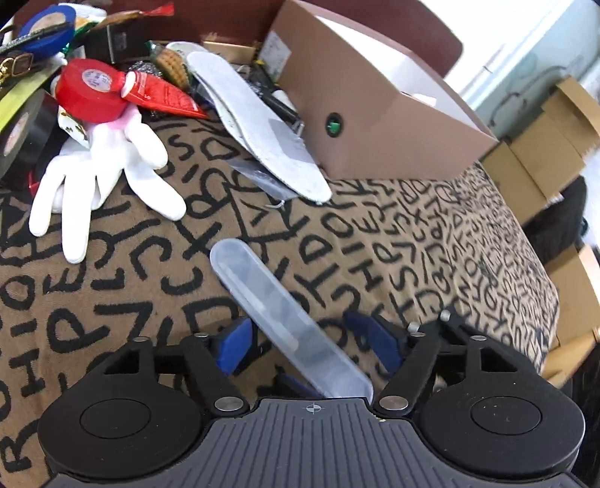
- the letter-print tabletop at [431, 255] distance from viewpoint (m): 0.29
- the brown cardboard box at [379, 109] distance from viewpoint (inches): 8
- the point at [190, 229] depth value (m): 0.17
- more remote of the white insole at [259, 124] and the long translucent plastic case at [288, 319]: white insole
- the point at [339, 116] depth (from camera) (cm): 25
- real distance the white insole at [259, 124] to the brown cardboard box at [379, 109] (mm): 111
